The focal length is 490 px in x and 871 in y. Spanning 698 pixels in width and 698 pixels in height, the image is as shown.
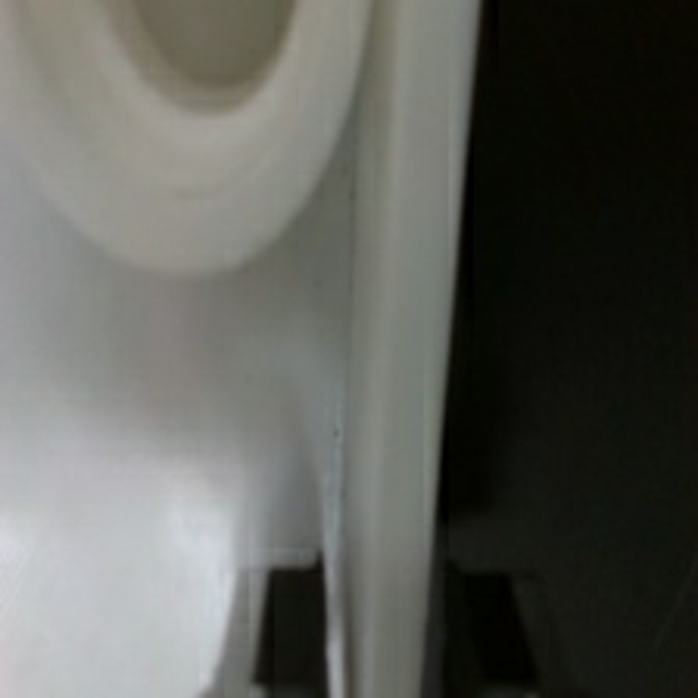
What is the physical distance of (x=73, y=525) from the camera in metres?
0.07

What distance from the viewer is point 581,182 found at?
80mm

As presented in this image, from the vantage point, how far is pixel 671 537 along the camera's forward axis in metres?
0.10

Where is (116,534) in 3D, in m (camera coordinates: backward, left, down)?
(-0.076, 0.037, 0.017)

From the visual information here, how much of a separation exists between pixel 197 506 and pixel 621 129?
0.245 ft

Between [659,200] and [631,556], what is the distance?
0.135 feet

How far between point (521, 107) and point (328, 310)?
35 millimetres

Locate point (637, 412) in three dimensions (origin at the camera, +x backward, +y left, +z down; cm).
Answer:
(-9.1, -5.2, 0.7)

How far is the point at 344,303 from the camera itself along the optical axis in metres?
0.07

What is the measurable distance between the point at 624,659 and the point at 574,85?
71mm

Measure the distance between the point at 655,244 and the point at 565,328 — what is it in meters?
0.02

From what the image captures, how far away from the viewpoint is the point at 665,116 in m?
0.08

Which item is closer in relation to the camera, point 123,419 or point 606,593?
point 123,419

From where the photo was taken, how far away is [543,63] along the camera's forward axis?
0.07 m

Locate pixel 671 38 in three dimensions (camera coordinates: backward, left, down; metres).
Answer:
(-0.076, -0.049, -0.026)

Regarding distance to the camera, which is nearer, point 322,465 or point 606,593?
point 322,465

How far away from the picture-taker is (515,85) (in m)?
0.07

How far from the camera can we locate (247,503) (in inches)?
3.05

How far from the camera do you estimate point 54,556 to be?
2.98 inches

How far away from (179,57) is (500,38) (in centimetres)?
4.5
